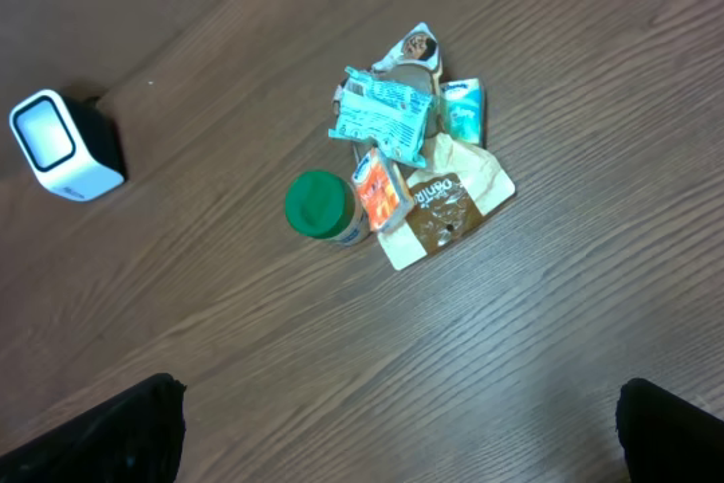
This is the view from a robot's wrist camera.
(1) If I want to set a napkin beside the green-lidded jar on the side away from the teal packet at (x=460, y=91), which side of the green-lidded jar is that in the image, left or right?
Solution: Left.
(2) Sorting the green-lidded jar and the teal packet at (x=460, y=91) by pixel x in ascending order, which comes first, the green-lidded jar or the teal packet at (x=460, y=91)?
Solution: The green-lidded jar.
